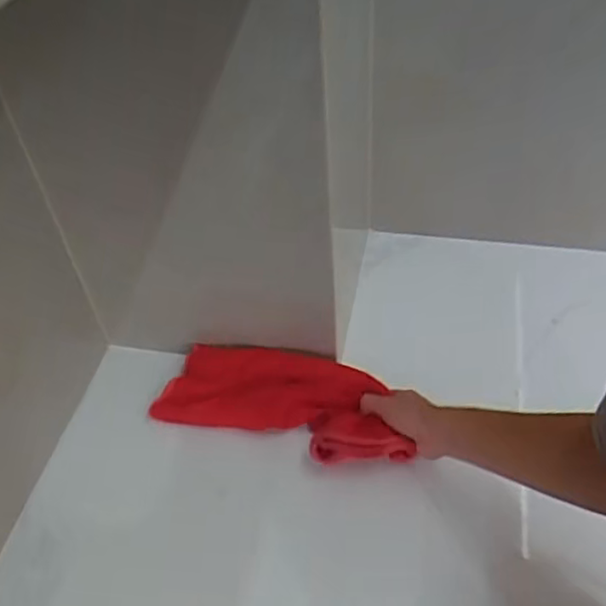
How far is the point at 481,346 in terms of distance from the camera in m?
0.94

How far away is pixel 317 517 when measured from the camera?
2.358 feet

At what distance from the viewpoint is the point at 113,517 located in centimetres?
72.5

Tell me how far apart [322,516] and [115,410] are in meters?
0.29

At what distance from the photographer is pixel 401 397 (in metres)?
0.74

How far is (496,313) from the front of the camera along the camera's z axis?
3.088ft

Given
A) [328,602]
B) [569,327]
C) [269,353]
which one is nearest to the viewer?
[328,602]

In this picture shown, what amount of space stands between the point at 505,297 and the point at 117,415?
566mm

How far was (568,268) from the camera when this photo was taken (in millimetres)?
971

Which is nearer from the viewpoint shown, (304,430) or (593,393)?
(304,430)

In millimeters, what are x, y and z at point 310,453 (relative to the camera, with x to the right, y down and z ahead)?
(8, 172, 745)

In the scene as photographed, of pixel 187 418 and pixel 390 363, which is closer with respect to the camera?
pixel 187 418

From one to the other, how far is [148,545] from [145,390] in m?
0.20

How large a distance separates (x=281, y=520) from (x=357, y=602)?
0.391 feet

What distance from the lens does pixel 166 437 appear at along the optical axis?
795 millimetres

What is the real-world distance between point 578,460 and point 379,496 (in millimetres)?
245

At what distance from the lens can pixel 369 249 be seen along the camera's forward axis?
105.7cm

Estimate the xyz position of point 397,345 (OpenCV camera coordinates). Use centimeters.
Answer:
(13.7, 6.3, 94.8)

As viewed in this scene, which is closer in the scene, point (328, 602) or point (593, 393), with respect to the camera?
point (328, 602)

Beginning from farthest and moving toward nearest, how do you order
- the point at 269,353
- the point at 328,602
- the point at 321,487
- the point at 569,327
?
the point at 569,327
the point at 269,353
the point at 321,487
the point at 328,602

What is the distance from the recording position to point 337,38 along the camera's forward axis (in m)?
1.04

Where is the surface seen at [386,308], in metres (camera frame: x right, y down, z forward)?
(0.121, 0.008, 0.941)

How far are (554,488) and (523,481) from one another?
4.1cm
